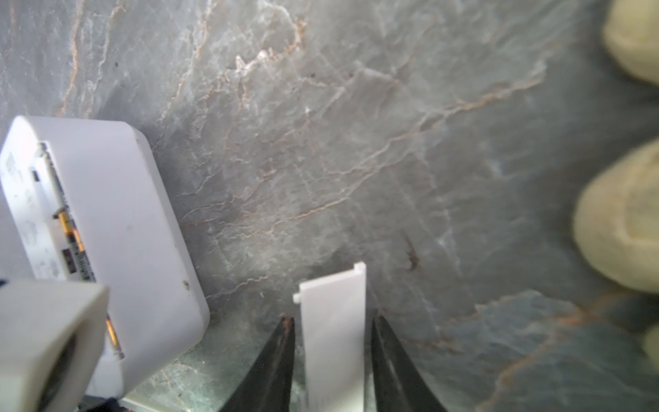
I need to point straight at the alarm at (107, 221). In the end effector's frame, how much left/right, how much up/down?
left: 111 millimeters, up: 28 millimeters

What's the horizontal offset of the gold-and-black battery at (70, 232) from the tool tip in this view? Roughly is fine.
left: 119 millimeters

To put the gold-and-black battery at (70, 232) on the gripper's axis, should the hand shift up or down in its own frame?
up

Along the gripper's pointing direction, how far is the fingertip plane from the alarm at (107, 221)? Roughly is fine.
33 millimeters

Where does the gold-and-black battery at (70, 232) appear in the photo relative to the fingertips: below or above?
above

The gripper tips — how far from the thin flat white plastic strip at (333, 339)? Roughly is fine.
4 millimeters

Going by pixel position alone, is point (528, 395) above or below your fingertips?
below

